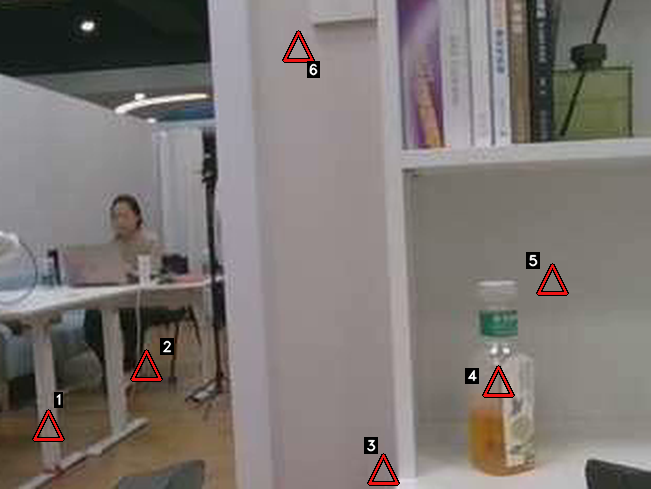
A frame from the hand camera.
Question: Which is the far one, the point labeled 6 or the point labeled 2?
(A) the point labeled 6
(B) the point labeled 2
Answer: B

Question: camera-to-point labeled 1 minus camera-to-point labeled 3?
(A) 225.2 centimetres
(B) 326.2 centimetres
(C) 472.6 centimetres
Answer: A

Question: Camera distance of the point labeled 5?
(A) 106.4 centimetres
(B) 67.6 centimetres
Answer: A

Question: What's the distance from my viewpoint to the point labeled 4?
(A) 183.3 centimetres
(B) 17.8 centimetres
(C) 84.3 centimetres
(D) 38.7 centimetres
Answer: C

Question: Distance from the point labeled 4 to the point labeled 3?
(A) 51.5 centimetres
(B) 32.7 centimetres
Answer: B

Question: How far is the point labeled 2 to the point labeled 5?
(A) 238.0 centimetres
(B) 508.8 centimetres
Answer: B

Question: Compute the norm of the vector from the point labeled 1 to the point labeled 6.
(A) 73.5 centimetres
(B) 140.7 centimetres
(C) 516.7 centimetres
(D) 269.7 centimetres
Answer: D

